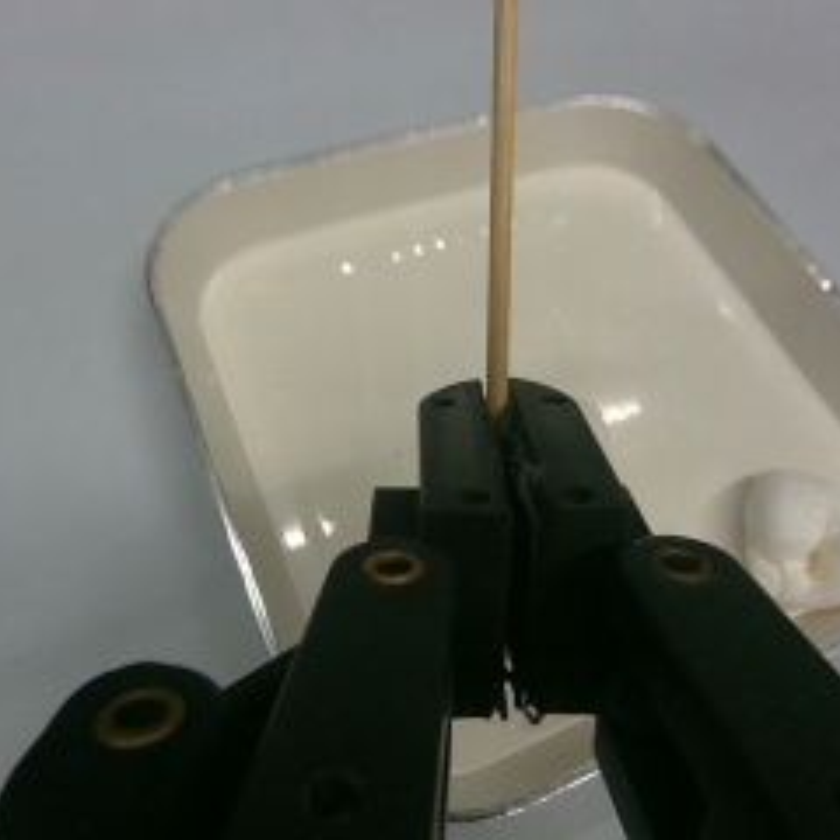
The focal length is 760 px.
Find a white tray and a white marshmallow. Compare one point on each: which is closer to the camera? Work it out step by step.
White tray: pixel (684, 323), depth ≈ 19.5 cm
White marshmallow: pixel (820, 537), depth ≈ 15.5 cm
Depths: 15.5 < 19.5
Closer: white marshmallow
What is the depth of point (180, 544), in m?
0.158
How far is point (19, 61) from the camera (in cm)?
22.8
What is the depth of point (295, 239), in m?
0.198
